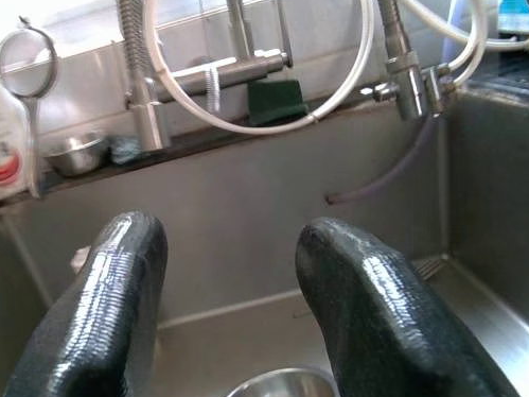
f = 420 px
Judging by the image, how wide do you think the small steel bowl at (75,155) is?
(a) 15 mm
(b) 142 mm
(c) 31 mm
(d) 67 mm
d
